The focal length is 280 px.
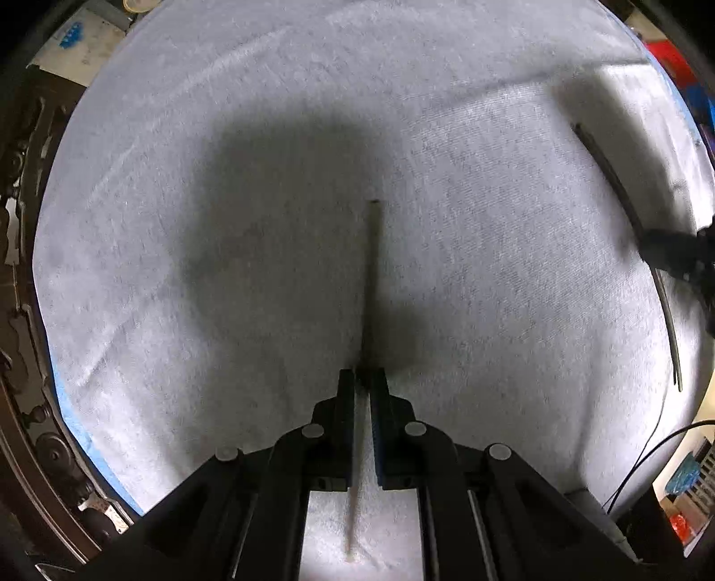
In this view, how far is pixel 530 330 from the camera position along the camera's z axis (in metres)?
0.102

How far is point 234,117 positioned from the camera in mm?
100

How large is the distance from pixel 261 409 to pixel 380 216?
0.335 ft

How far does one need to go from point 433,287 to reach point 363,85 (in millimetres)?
95

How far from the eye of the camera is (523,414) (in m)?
0.108

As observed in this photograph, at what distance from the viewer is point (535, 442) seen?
110 millimetres

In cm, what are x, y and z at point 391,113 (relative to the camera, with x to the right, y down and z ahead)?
(1.5, -8.2, 9.4)

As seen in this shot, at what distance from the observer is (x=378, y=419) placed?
8.5 cm

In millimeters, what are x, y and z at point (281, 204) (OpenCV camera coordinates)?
(-31, -42, 104)

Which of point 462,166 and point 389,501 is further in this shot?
point 389,501

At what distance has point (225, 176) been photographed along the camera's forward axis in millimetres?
105

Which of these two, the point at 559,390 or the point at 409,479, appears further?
the point at 559,390

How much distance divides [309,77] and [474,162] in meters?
0.085

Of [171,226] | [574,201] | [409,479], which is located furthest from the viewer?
[171,226]

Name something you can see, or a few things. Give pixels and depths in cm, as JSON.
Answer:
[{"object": "white towel", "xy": [267, 111], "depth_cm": 9.8}, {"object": "chopstick", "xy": [372, 267], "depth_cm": 10.5}]

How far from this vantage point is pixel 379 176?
0.099m

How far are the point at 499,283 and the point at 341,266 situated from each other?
0.212 feet

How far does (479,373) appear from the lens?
0.352 feet
